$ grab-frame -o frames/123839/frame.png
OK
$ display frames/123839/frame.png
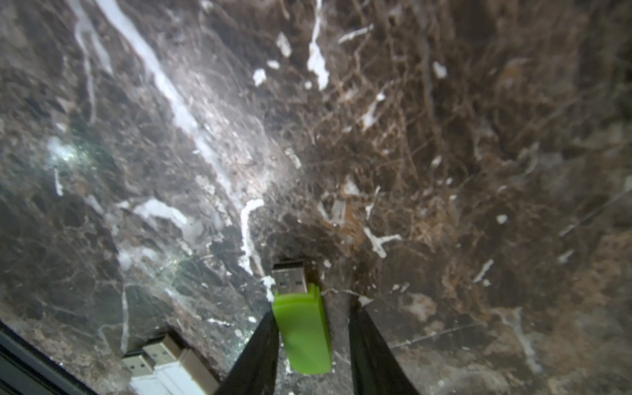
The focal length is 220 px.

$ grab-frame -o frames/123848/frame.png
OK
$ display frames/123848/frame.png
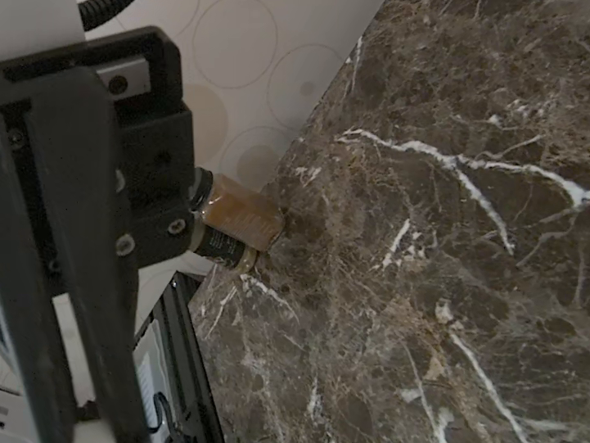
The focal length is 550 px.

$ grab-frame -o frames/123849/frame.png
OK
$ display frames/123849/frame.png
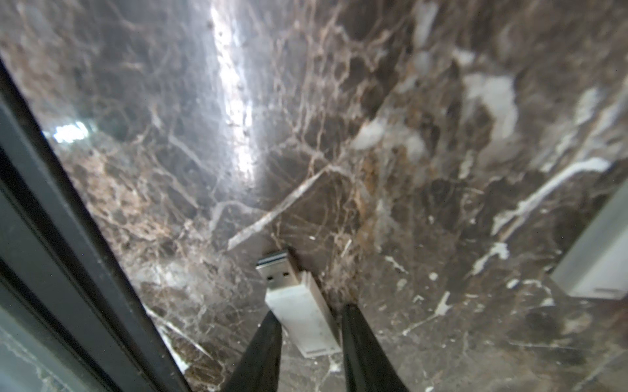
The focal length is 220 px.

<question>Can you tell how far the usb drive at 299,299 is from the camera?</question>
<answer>8.1 centimeters</answer>
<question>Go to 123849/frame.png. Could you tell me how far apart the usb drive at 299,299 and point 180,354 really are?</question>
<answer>8.5 centimeters</answer>
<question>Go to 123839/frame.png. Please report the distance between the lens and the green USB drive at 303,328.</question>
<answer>8.6 centimeters</answer>
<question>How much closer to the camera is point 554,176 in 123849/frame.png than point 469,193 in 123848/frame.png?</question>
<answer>37.4 centimeters</answer>
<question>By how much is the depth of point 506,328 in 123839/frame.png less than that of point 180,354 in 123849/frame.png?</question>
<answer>2.3 centimeters</answer>
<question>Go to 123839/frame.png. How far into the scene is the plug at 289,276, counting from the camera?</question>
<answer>8.1 centimeters</answer>
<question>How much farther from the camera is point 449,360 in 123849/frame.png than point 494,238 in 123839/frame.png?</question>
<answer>3.3 centimeters</answer>
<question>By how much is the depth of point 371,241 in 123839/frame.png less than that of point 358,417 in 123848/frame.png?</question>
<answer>35.3 centimeters</answer>
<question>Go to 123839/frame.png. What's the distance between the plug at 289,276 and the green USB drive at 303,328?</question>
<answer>2.2 centimeters</answer>
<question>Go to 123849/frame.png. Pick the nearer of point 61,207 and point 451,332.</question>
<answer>Point 61,207</answer>
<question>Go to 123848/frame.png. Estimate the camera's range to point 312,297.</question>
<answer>52.5 centimeters</answer>
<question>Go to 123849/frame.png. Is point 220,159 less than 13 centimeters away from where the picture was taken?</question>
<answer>Yep</answer>
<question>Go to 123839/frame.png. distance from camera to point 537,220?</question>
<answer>7.5 centimeters</answer>
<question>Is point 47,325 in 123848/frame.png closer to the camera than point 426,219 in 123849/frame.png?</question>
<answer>Nope</answer>
